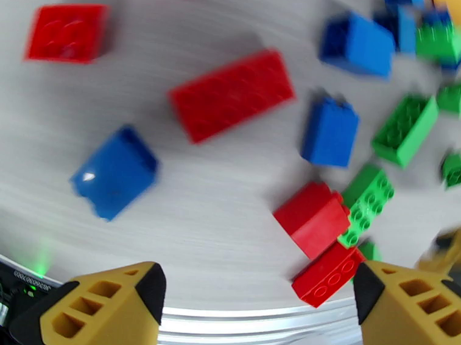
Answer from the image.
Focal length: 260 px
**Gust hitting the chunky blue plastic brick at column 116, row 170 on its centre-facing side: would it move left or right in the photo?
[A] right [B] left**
[B] left

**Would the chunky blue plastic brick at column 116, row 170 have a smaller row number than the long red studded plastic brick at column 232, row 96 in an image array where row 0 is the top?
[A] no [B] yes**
[A] no

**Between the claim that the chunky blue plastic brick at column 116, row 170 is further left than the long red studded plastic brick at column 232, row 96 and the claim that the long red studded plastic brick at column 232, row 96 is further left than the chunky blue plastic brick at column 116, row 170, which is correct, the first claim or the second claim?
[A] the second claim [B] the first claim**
[B] the first claim

